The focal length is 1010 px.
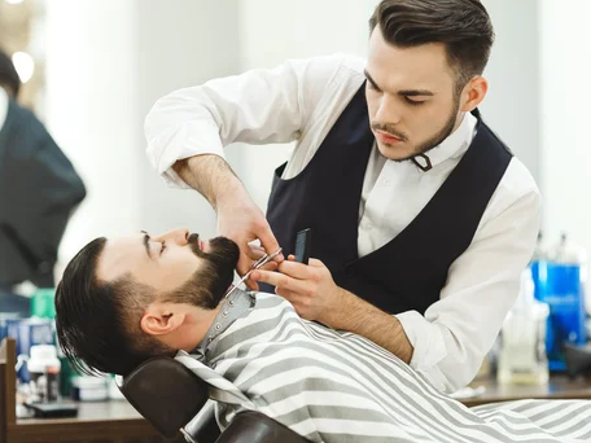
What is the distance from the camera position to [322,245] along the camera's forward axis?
6.99 ft

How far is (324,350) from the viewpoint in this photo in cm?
177

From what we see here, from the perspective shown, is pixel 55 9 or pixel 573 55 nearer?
pixel 55 9

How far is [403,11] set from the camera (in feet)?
6.33

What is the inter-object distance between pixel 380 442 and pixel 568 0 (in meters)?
2.20

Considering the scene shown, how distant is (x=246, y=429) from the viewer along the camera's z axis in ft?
5.23

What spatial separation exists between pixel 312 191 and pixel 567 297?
1.23m

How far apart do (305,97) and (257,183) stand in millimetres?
816

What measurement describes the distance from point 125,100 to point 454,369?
53.4 inches

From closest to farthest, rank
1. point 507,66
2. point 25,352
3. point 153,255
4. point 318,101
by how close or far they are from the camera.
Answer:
point 153,255 < point 318,101 < point 25,352 < point 507,66

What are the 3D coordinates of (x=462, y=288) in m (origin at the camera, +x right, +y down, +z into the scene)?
(0.35, 0.14, 2.10)

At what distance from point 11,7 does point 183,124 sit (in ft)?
3.45

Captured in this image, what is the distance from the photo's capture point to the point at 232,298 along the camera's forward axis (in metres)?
1.90

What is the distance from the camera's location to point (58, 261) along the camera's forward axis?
2885 millimetres

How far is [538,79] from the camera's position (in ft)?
11.1

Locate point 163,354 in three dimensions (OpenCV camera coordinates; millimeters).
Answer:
(-235, 238, 1825)

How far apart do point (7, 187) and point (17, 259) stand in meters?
0.21

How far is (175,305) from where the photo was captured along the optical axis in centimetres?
182

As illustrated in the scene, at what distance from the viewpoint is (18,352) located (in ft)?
8.77

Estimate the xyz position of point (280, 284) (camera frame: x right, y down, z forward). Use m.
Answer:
(-0.03, 0.11, 1.79)

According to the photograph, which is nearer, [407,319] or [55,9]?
[407,319]

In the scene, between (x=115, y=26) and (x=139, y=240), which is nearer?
(x=139, y=240)

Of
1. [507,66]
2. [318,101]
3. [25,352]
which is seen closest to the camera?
[318,101]
